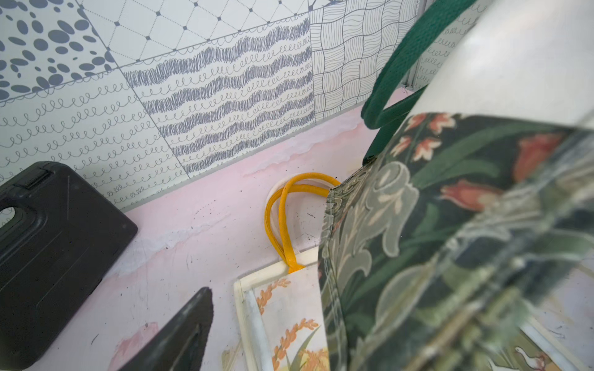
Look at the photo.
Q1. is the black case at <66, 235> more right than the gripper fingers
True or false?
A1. False

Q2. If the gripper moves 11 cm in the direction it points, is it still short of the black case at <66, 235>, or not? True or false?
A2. True

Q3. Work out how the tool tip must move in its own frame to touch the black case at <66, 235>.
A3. Left 36.0 cm, then down 13.5 cm, then forward 19.8 cm

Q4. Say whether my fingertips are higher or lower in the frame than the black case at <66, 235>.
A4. Lower

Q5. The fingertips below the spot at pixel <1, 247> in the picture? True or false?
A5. True

